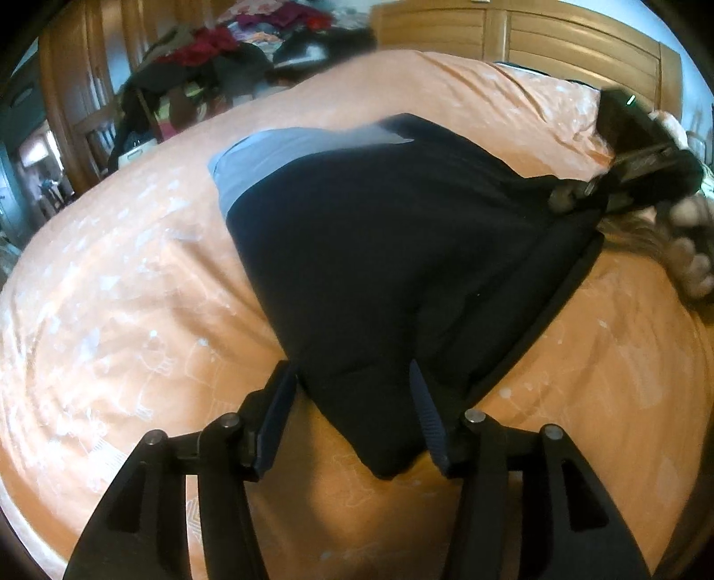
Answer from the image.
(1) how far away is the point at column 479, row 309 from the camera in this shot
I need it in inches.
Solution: Maybe 4.7in.
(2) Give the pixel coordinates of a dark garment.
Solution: column 384, row 268
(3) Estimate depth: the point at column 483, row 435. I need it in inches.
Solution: I'd say 2.5in.
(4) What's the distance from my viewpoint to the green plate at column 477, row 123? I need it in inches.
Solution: I can't find the green plate in this picture.
